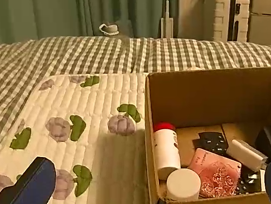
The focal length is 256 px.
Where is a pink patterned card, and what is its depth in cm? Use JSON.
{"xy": [217, 172], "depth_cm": 30.3}
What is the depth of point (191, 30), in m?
2.24
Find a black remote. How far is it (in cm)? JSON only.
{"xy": [212, 140], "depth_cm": 36.8}
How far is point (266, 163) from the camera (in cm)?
32.4
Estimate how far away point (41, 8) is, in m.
1.49
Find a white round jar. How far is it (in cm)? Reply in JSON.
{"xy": [183, 183], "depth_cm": 22.4}
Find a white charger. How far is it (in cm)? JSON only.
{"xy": [246, 154], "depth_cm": 31.9}
